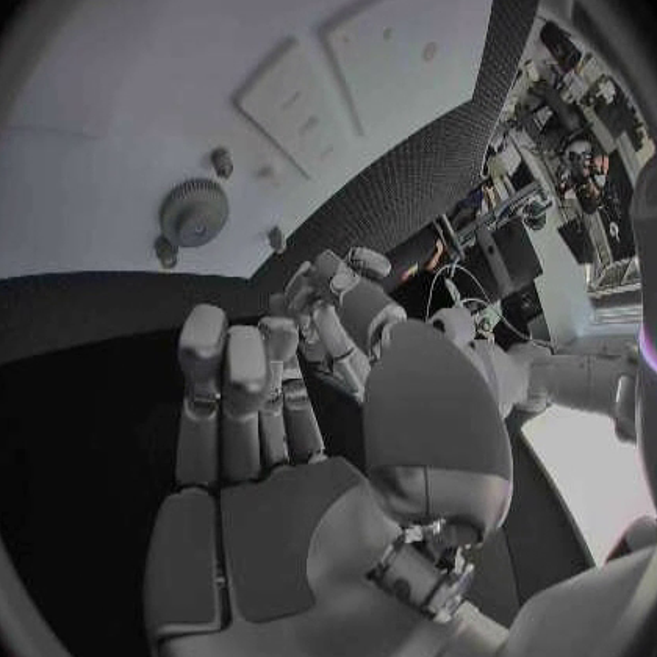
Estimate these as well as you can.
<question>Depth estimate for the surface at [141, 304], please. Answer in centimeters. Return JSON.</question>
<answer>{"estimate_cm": 20.2}</answer>
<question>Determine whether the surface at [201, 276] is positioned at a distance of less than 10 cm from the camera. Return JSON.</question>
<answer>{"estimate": false}</answer>
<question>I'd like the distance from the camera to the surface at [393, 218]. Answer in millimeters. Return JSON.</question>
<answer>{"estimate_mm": 428}</answer>
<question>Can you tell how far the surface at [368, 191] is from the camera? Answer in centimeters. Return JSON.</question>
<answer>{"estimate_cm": 29.4}</answer>
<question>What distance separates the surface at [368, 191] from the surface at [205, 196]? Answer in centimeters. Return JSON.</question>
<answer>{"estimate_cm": 23.7}</answer>
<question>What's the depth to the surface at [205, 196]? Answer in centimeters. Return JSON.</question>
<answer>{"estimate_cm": 13.7}</answer>
